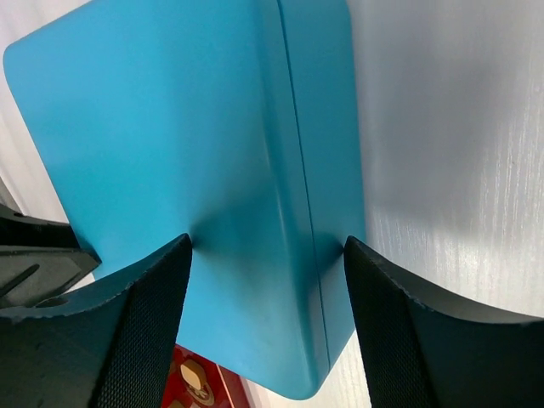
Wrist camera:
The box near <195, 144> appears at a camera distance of 0.120 m.
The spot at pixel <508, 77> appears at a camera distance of 0.118 m.
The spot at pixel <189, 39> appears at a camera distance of 0.104 m.
